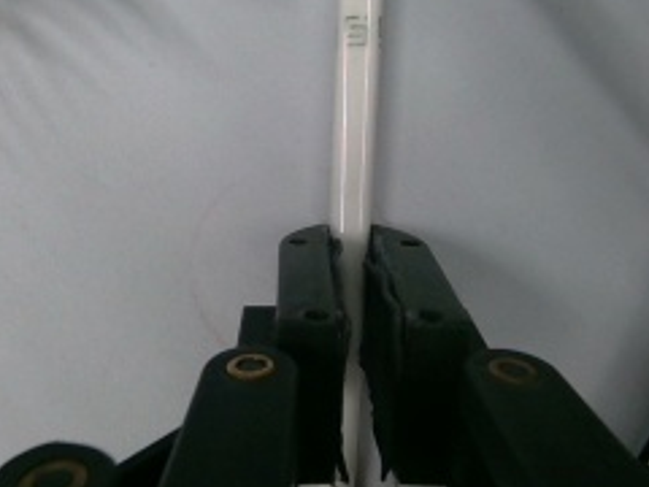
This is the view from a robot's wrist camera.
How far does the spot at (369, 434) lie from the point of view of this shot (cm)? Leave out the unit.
9.6
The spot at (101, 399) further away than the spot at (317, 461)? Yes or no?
yes
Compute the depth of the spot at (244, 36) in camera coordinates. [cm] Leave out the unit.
10.3
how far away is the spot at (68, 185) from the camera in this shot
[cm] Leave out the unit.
10.7
